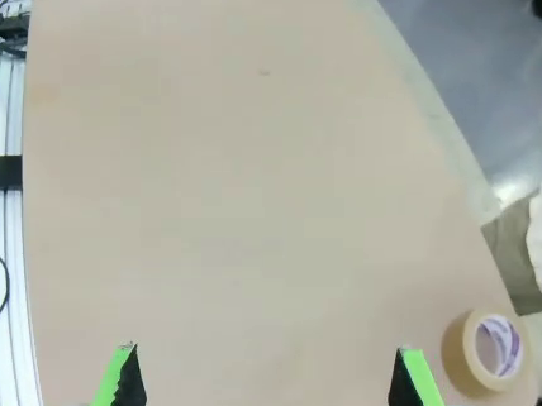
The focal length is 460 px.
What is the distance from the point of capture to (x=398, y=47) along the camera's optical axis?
2.318m

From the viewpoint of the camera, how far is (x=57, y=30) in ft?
2.132

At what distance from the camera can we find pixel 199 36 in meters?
0.700

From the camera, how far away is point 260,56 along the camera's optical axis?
702 mm

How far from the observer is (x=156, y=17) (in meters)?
0.706

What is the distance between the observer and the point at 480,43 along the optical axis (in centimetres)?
266.1

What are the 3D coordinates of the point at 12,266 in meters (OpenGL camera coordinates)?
(-0.378, -0.090, -0.593)

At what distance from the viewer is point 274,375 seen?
18.25 inches

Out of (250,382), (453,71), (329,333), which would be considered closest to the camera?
(250,382)

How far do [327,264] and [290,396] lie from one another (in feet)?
0.538

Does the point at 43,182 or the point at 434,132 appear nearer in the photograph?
the point at 43,182

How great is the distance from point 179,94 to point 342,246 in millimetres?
307

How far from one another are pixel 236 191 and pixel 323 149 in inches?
5.74

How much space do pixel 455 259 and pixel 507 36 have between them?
9.772ft

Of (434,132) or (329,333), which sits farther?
(434,132)

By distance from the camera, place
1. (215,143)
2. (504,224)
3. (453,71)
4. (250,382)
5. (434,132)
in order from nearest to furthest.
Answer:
(250,382), (215,143), (504,224), (434,132), (453,71)

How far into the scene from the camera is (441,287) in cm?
56.3

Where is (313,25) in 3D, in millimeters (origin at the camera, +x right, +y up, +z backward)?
(78, 316, -777)

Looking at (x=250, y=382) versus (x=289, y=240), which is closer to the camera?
(x=250, y=382)

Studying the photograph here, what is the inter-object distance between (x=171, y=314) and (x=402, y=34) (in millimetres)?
2388

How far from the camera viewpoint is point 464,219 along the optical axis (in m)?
0.628

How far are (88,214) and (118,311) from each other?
125 millimetres

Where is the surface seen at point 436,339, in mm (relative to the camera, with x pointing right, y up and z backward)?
(206, -166, -525)
